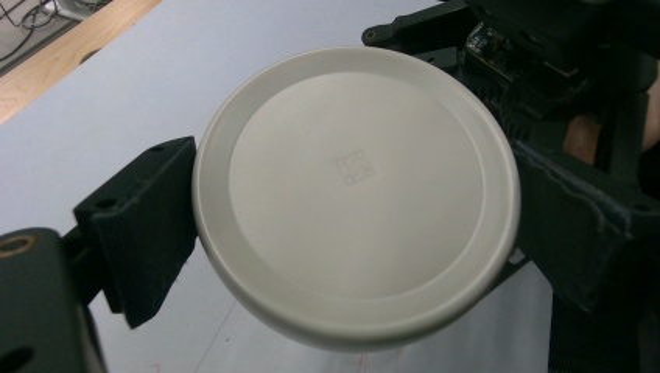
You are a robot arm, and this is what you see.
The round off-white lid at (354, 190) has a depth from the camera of 3.3 in.
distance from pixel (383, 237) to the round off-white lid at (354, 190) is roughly 0.5 in
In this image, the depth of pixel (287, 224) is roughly 3.2 in.
